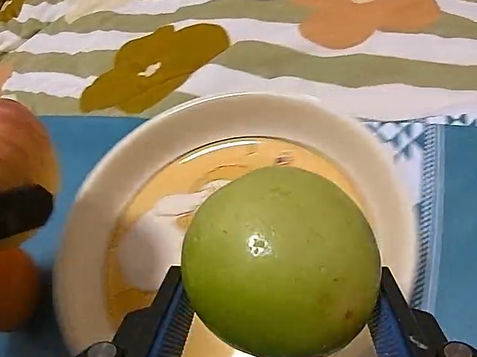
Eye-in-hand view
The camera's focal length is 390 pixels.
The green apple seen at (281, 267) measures 0.050m across.
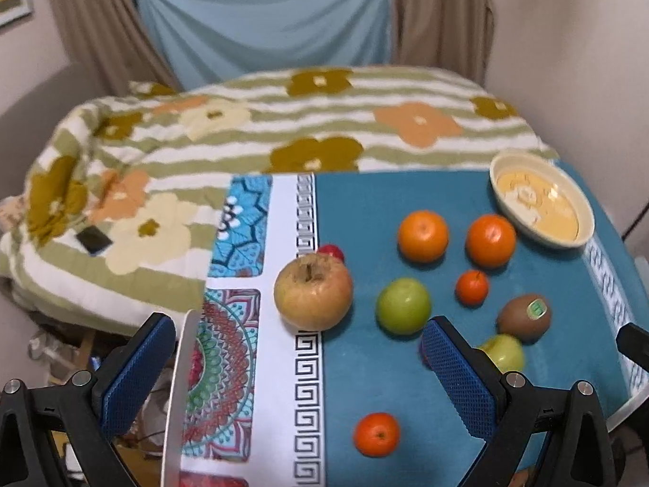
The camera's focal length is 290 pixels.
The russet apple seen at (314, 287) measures 0.070m across.
